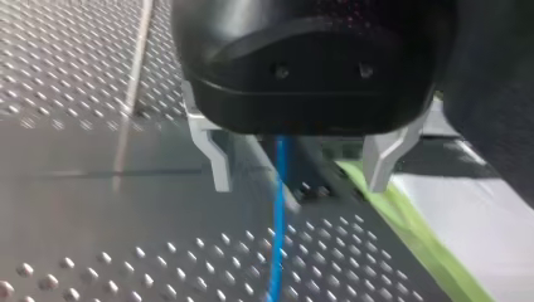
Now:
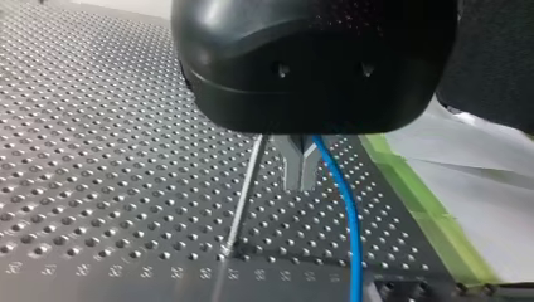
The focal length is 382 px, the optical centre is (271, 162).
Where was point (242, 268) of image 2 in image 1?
[144, 123]
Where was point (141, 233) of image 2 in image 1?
[42, 96]
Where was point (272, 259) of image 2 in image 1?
[168, 118]
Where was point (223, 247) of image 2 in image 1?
[124, 106]
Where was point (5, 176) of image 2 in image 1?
out of view
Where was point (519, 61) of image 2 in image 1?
out of view
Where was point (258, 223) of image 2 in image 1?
[152, 91]
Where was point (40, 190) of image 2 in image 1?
out of view
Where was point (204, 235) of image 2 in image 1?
[104, 99]
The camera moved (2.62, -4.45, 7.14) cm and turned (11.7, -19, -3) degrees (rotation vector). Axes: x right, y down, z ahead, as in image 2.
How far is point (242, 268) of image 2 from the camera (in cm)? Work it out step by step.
In image 1: (144, 123)
Lens distortion: small
Without the rotation = (144, 123) rotated by (-11.7, 19, 3) degrees = (276, 199)
Disparity in y = 199 - 268 = -69 px
Pixels from centre = 199 - 162 = 37 px
Depth = (focal length * move down - pixels from centre * move ahead) / disparity = (382 * (-4.45) - 37 * 7.14) / (-69) = (-1699.9 - 264.18) / (-69) = -1964.08 / (-69) = 28.5 cm
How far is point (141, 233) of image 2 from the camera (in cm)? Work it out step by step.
In image 1: (42, 96)
Lens distortion: small
Without the rotation = (42, 96) rotated by (-11.7, 19, 3) degrees = (194, 171)
Disparity in y = 171 - 233 = -62 px
Pixels from centre = 171 - 162 = 9 px
Depth = (focal length * move down - pixels from centre * move ahead) / disparity = (382 * (-4.45) - 9 * 7.14) / (-62) = (-1699.9 - 64.26) / (-62) = -1764.16 / (-62) = 28.5 cm
